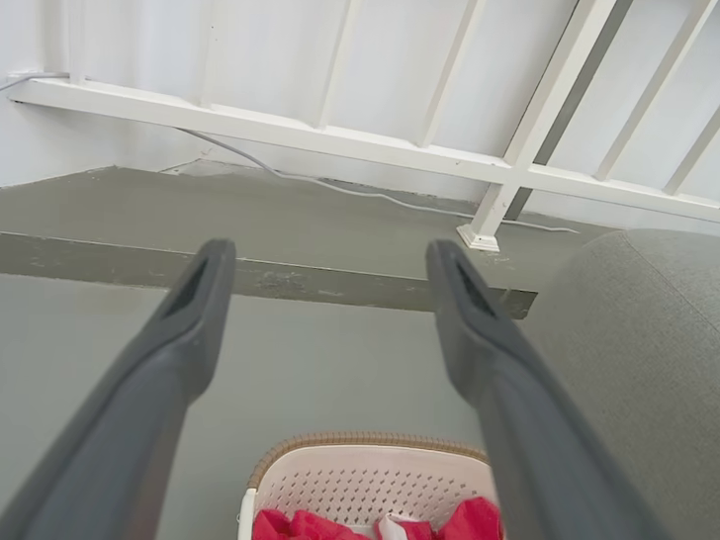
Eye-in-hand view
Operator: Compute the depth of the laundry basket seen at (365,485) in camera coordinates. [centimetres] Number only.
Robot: 51.5
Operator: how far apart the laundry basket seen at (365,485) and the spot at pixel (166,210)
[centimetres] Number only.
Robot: 53.2
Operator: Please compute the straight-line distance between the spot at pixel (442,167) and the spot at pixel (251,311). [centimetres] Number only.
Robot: 41.6
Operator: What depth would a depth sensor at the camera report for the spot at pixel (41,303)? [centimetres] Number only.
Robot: 64.4
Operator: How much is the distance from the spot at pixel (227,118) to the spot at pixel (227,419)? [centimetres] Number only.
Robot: 44.4
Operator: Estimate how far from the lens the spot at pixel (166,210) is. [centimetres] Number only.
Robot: 78.4
